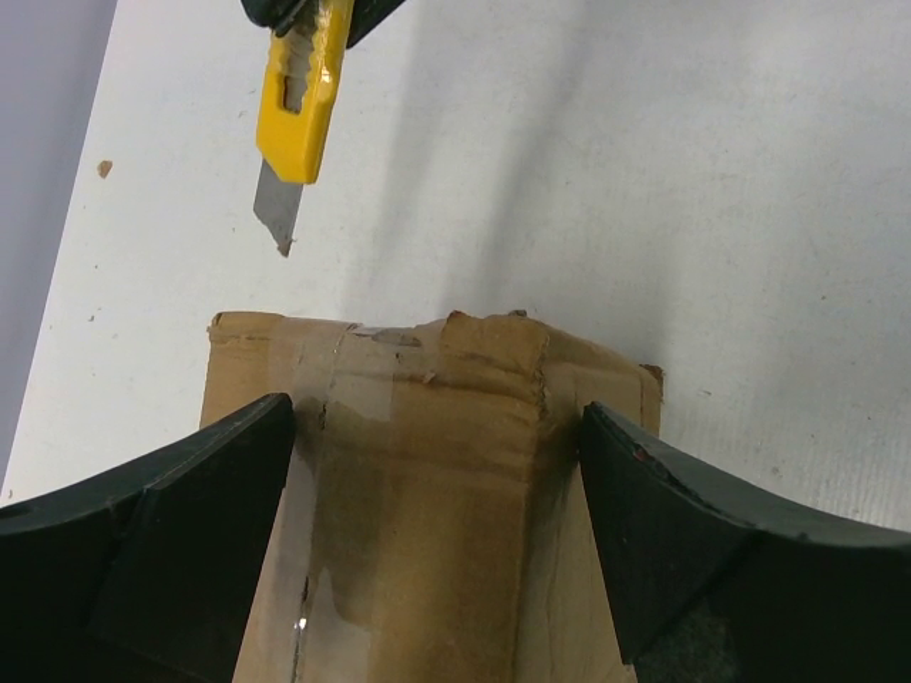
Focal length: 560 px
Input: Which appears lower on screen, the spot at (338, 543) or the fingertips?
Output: the spot at (338, 543)
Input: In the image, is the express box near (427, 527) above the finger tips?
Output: no
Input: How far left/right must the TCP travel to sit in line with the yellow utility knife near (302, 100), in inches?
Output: left by 1.3 in
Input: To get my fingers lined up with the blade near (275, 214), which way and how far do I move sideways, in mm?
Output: left by 46 mm
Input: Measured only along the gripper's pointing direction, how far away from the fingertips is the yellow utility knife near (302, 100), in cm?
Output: 5.7 cm
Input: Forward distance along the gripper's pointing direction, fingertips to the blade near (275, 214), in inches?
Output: 1.9 in
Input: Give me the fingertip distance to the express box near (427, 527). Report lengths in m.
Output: 0.034 m
